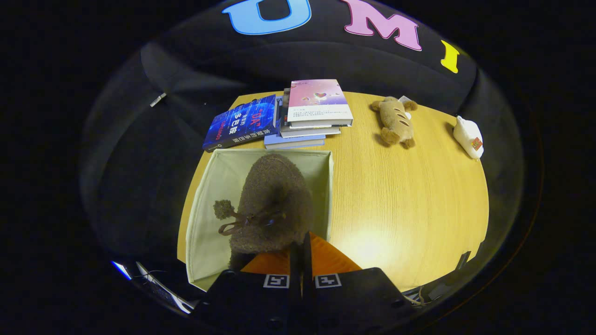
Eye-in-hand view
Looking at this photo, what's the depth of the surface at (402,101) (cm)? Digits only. 39.9
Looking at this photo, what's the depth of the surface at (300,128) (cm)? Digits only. 36.0
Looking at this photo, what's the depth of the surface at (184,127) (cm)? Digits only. 65.8
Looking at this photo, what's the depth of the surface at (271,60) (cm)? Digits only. 45.0
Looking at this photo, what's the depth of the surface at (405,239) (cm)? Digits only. 27.1
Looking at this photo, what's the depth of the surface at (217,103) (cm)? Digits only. 68.5
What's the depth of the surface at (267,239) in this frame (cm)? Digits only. 11.2
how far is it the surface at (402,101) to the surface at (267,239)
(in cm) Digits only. 60.0
